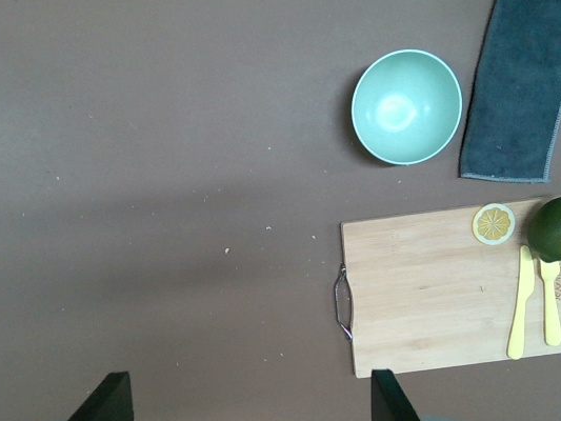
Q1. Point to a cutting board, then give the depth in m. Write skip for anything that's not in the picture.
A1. (x=435, y=292), 0.573 meters

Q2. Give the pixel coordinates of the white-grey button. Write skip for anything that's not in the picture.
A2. skip

